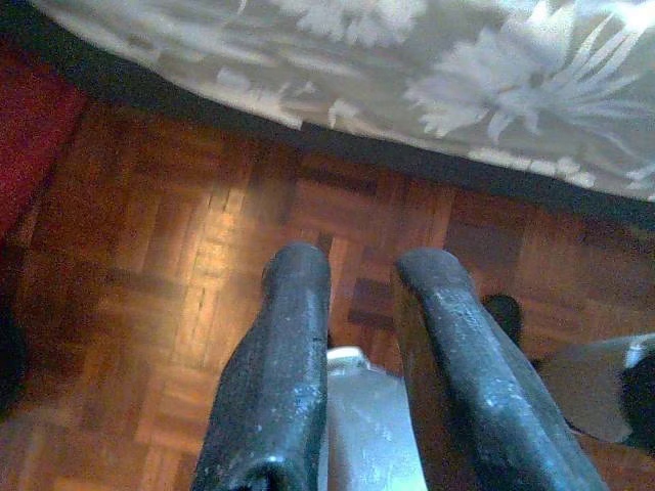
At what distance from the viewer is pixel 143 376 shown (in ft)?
2.14

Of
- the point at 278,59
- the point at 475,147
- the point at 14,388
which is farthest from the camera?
the point at 14,388

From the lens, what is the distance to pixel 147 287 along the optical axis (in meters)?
0.66

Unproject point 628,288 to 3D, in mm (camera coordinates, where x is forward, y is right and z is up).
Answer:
(703, 504, -75)

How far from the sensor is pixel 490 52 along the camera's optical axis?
315 mm

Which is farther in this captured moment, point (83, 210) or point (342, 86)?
point (83, 210)

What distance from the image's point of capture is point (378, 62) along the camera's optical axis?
35.6 centimetres

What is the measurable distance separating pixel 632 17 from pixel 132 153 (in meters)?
0.66

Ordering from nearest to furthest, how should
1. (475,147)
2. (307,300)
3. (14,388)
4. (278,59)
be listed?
(307,300)
(278,59)
(475,147)
(14,388)

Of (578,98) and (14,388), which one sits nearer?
(578,98)

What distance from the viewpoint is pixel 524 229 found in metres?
0.70

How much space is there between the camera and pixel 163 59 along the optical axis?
1.414 feet

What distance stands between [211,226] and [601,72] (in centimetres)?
54.8

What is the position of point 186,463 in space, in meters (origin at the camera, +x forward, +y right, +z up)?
(0.648, -0.230, -0.344)

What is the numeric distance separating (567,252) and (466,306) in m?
0.73

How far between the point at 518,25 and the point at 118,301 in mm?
648

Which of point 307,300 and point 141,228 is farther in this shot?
point 141,228

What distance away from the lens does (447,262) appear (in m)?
0.09

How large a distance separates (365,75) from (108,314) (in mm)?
546

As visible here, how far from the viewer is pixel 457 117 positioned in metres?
0.41

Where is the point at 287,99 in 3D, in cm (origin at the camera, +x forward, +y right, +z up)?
(45.0, -5.0, 15.8)

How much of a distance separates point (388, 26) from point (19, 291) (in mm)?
682

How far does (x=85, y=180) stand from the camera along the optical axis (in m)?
0.66
